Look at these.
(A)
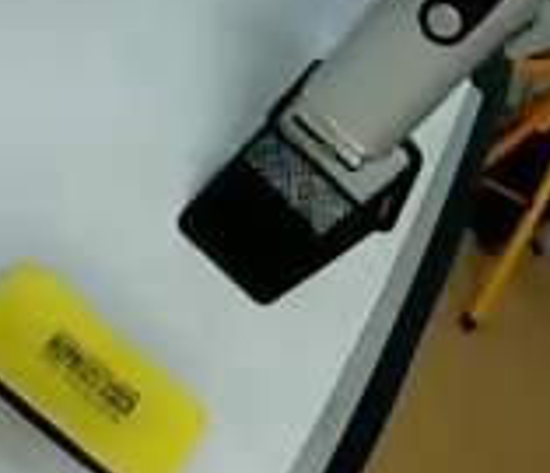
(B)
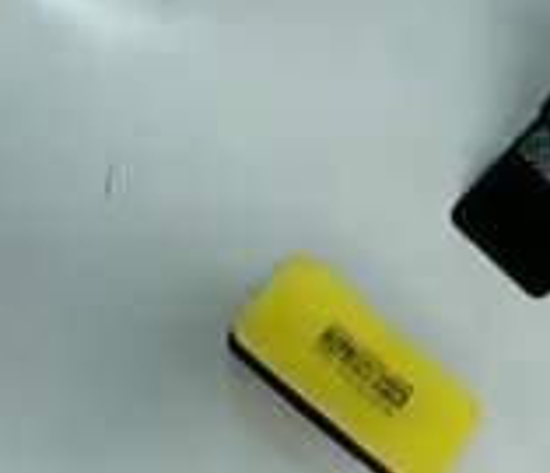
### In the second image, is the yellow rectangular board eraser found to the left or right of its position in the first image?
Right.

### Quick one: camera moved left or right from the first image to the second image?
Left.

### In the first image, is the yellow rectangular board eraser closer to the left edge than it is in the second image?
Yes.

